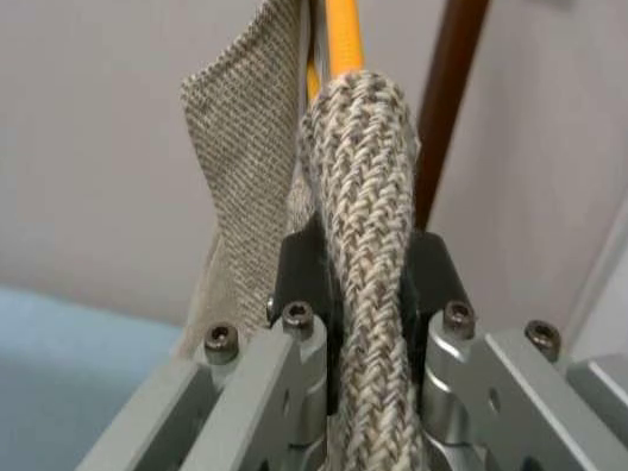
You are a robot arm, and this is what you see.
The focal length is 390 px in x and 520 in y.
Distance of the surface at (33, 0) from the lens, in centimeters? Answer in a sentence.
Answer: Along the camera's viewing axis, the surface at (33, 0) is 55.9cm out.
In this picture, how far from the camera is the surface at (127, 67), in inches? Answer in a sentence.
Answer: In camera coordinates, the surface at (127, 67) has a depth of 23.5in.
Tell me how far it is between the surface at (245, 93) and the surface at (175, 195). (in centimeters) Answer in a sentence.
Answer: The estimated distance from the surface at (175, 195) to the surface at (245, 93) is 54.7cm.
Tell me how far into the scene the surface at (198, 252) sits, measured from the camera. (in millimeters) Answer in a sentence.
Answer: The surface at (198, 252) is at a depth of 711mm.
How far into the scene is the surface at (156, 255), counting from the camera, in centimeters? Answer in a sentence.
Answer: The surface at (156, 255) lies at roughly 71.5cm from the camera.
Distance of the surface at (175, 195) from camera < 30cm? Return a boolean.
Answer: False
